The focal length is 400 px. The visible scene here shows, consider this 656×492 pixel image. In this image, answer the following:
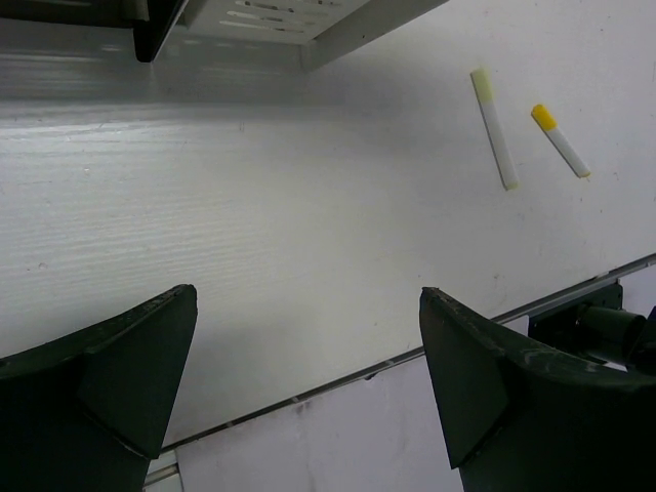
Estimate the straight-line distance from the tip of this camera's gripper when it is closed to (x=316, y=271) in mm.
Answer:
158

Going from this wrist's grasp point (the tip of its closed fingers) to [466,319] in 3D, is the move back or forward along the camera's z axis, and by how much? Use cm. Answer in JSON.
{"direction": "back", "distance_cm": 4.2}

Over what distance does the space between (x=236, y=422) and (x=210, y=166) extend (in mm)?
182

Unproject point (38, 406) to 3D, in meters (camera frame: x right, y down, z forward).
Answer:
(-0.048, 0.027, 0.068)

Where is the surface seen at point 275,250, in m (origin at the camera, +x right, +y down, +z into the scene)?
(-0.032, 0.001, 0.289)

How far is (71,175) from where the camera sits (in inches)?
8.73

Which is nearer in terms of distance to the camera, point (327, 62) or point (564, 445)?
point (564, 445)

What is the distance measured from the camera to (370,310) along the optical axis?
33.9 cm

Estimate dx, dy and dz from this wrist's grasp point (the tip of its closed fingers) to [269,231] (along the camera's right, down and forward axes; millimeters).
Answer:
(-31, -30, 135)

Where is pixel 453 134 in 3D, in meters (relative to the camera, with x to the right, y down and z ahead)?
(0.121, -0.104, 0.363)

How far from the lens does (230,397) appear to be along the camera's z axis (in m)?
0.285

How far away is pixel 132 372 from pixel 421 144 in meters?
0.305

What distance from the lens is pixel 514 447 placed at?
0.076m

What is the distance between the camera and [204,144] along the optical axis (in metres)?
0.256

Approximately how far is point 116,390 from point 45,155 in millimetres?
179

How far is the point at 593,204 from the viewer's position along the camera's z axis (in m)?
0.498

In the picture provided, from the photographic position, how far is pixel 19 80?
20.6 centimetres

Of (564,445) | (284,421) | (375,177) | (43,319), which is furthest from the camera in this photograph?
(375,177)

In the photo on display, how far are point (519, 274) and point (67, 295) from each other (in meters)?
0.418

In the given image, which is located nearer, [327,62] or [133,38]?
[133,38]

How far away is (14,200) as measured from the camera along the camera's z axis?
21.1cm

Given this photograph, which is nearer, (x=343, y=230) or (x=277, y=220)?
(x=277, y=220)

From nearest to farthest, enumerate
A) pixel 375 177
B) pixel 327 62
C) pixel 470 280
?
pixel 327 62 < pixel 375 177 < pixel 470 280

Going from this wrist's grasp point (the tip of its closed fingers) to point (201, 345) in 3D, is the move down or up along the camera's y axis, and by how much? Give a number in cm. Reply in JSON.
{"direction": "down", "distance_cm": 4.8}

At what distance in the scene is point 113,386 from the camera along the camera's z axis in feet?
0.300

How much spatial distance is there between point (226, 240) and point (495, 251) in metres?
0.282

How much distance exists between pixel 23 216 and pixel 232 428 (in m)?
0.188
